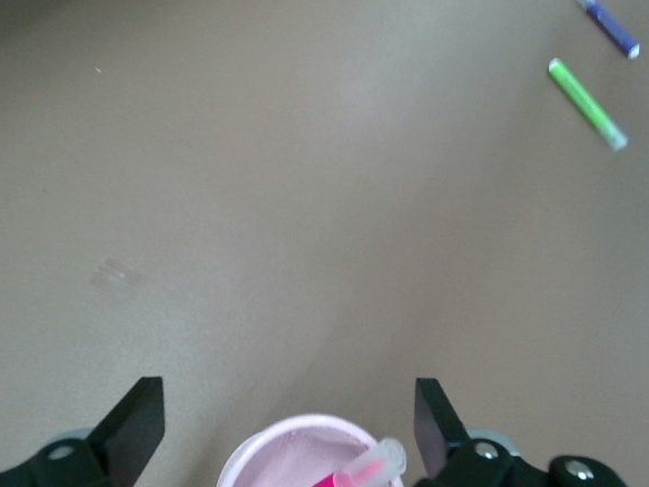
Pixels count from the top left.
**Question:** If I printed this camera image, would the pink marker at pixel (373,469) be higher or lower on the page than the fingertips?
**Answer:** Lower

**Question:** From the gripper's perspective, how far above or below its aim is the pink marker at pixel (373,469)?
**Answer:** Down: 6 centimetres

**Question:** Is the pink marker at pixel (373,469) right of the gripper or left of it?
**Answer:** Right

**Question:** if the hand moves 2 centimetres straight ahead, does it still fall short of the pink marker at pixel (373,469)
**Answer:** Yep

